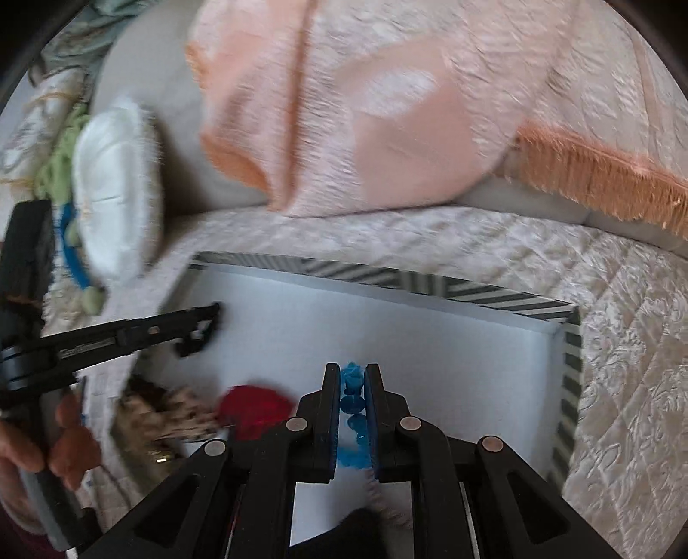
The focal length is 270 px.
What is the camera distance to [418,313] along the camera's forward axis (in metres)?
0.169

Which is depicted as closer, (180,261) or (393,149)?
(393,149)

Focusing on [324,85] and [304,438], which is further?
[324,85]

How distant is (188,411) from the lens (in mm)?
150

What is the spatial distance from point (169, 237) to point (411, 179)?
45.3 cm

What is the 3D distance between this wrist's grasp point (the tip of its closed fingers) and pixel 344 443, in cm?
4.0

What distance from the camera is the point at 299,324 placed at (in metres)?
0.196

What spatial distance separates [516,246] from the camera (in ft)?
0.584

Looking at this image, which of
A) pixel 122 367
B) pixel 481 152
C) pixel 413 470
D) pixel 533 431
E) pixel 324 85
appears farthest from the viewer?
pixel 122 367

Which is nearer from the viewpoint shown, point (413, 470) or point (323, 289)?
point (413, 470)

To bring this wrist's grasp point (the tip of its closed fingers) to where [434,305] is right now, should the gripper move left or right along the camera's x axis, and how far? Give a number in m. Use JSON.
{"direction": "right", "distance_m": 0.054}

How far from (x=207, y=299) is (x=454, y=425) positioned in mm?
253

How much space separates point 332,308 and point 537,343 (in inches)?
5.64

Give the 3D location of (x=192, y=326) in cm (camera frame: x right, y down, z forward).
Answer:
(-12.1, 1.6, 18.4)

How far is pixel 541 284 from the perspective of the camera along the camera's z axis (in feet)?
0.506

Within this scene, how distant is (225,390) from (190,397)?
0.034 metres

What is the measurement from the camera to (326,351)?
0.178 meters

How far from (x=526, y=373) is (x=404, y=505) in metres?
0.101

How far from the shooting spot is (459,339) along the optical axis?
5.95 inches

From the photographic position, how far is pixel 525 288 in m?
0.158

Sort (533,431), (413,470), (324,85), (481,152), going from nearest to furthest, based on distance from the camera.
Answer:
(413,470) → (533,431) → (481,152) → (324,85)

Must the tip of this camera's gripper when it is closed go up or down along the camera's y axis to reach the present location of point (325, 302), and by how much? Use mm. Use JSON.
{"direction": "up", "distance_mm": 38}

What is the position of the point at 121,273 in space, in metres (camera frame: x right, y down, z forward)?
(-0.401, -0.057, 0.344)

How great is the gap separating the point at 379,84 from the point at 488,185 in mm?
117

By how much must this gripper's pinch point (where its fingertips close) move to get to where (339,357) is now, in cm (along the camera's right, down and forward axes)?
(-0.6, -0.2, 4.3)

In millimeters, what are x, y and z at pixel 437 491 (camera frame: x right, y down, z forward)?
(21, 44, 48)

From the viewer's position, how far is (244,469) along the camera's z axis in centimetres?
6.2
